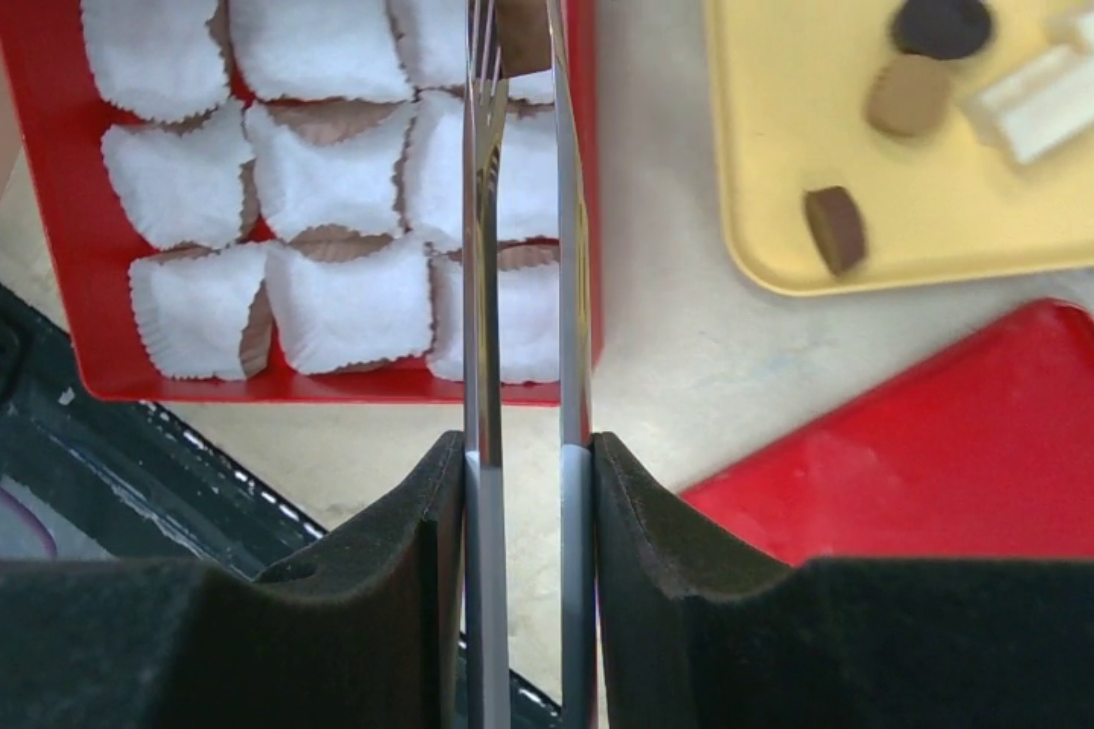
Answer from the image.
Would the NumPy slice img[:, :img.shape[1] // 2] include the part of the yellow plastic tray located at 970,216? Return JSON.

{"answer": "no"}

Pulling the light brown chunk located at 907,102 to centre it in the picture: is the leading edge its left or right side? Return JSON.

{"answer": "left"}

